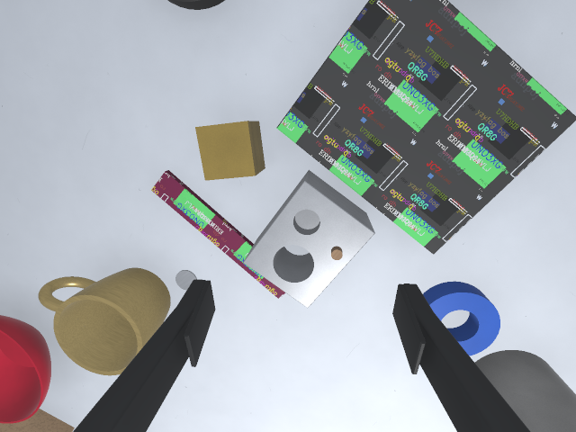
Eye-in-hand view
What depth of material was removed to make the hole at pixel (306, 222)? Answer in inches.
0.5 in.

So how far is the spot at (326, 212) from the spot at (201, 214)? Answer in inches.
4.8 in.

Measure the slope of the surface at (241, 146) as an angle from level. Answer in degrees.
0°.

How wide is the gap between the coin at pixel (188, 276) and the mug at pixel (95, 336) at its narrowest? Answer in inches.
0.5 in.

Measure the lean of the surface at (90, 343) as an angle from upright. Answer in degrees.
4°.

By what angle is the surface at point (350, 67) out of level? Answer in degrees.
0°.

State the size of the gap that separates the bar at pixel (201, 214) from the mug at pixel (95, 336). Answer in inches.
2.8 in.

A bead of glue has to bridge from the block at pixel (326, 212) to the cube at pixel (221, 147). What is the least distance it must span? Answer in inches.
1.2 in.

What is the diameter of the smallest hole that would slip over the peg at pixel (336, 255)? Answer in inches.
0.3 in.

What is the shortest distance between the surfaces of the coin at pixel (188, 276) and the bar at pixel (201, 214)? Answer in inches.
1.7 in.

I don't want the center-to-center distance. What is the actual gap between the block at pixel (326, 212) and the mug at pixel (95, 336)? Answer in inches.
4.1 in.

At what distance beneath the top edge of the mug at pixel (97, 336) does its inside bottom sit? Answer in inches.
2.3 in.

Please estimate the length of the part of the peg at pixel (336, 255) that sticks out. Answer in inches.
0.3 in.

